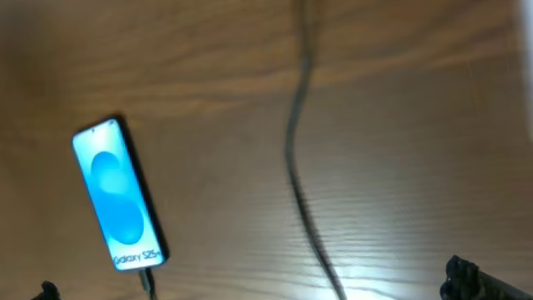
Q1. Give me a length estimate for the phone.
[A] 72 millimeters
[B] 157 millimeters
A1. [B]

